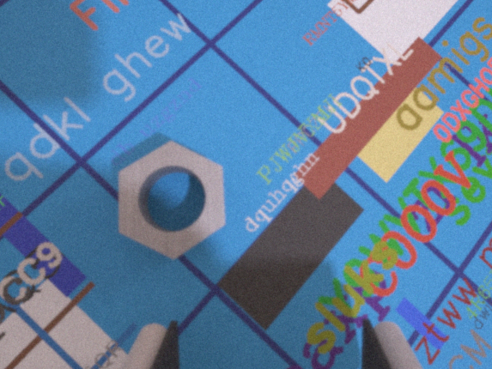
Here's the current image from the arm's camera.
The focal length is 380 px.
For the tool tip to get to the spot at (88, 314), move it 2 in left, 0 in up and 0 in forward.
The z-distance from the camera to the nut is 4 in.
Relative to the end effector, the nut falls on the left.
